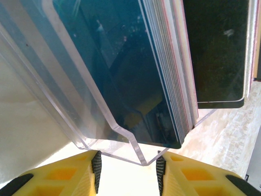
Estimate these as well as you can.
### You're trying to reach the black card at [216, 49]. Move left or right?
right

### In this camera frame, is the black card at [216, 49] above or below where the gripper is pointing, i.e. should it move up or down?
up

